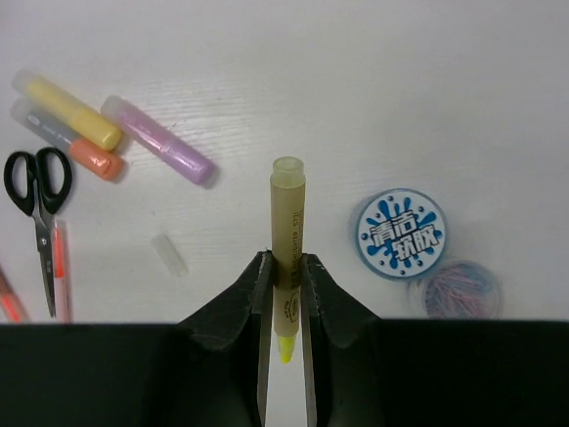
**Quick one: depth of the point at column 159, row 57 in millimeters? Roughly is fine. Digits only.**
350

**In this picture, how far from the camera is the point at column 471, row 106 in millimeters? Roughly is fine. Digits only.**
322

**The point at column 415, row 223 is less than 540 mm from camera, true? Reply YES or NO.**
YES

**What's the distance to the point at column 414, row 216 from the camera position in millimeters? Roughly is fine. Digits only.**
260

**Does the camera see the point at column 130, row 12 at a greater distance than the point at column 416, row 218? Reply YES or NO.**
YES

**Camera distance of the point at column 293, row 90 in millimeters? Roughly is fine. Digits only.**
337

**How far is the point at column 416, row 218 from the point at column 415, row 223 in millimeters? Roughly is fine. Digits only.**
3

